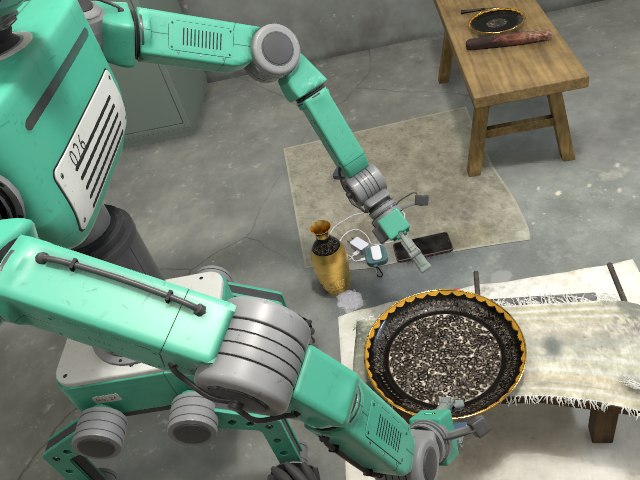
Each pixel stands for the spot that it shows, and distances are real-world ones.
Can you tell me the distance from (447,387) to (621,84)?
4.911 ft

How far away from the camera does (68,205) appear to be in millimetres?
784

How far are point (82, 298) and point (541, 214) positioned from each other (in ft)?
4.691

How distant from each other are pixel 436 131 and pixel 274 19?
3.200ft

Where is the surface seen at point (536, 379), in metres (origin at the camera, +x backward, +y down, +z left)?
(-1.121, 0.260, -0.404)

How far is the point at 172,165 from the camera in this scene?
2.355m

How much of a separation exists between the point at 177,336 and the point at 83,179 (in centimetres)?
35.2

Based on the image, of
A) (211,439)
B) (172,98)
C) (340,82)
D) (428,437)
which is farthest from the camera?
(340,82)

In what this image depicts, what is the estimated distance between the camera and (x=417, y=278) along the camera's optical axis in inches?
64.73

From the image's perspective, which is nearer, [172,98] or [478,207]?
[478,207]

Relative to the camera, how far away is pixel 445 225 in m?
1.768

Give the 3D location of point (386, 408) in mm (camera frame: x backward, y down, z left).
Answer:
(-742, 208, -82)

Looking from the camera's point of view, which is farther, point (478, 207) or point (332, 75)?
point (332, 75)

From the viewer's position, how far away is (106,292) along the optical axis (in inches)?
23.46

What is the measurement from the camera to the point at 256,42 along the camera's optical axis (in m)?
1.159

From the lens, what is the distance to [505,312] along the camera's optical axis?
47.75 inches

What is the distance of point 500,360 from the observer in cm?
116.3

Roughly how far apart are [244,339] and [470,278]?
112.4cm

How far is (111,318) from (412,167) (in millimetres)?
1543

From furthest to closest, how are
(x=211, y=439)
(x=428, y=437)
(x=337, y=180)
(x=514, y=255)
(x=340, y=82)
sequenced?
1. (x=340, y=82)
2. (x=337, y=180)
3. (x=514, y=255)
4. (x=211, y=439)
5. (x=428, y=437)

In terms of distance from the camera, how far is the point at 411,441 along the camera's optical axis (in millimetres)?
794

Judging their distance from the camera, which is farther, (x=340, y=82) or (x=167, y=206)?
(x=340, y=82)

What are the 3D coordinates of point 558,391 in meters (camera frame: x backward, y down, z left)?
(-1.092, 0.275, -0.433)
